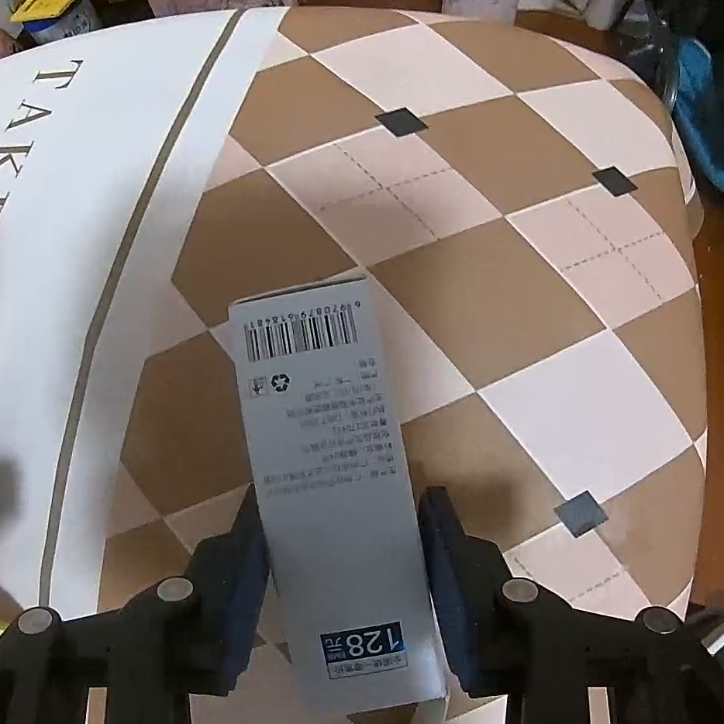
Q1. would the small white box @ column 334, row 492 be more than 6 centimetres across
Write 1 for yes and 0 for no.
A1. 0

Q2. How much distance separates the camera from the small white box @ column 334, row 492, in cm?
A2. 9.9 centimetres

